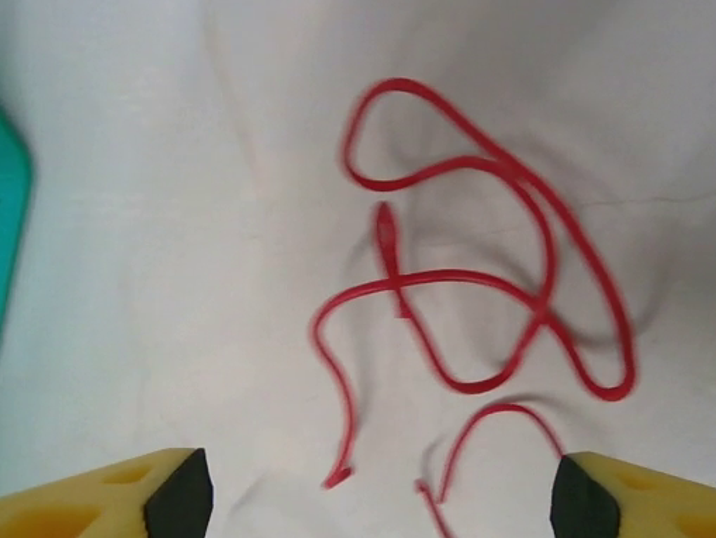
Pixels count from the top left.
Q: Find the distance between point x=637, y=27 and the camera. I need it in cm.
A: 10.7 centimeters
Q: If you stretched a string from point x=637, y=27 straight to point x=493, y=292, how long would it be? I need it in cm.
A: 6.5 centimeters
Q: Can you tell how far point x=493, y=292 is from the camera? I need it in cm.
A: 13.7 centimeters
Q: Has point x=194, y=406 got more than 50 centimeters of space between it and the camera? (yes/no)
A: no
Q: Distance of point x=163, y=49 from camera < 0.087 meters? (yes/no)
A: no
